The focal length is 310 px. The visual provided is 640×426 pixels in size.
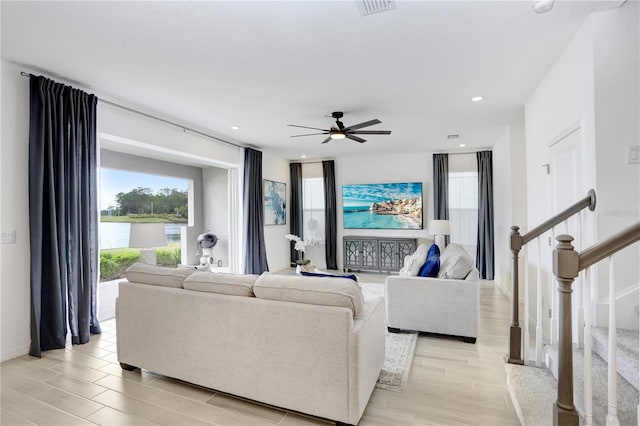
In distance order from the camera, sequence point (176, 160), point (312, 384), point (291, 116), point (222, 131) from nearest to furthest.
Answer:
point (312, 384) → point (291, 116) → point (222, 131) → point (176, 160)

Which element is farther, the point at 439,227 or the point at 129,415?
the point at 439,227

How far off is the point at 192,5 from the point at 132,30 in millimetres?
593

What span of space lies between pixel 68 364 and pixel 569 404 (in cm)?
363

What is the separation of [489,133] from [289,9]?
174 inches

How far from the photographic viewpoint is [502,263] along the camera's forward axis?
5297 millimetres

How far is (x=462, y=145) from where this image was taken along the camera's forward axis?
20.1 ft

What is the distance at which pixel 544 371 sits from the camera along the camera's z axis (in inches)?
84.4

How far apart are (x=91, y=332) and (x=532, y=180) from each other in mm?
5149

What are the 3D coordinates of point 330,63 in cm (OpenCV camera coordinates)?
(9, -134, 279)

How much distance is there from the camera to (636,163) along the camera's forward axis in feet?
6.91

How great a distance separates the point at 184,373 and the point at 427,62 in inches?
127

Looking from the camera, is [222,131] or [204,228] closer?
[222,131]

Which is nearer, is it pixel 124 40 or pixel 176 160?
pixel 124 40

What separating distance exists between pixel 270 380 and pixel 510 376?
1632mm

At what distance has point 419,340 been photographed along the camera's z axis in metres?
3.27

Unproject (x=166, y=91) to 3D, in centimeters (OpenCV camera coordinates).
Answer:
(-167, -132, 340)

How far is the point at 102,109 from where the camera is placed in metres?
3.54

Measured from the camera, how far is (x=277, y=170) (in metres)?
7.26

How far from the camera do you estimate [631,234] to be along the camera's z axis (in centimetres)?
123

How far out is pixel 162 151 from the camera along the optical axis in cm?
438

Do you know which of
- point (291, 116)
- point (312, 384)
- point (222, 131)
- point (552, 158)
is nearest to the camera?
point (312, 384)

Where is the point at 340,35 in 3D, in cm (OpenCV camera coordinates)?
(15, -134, 235)
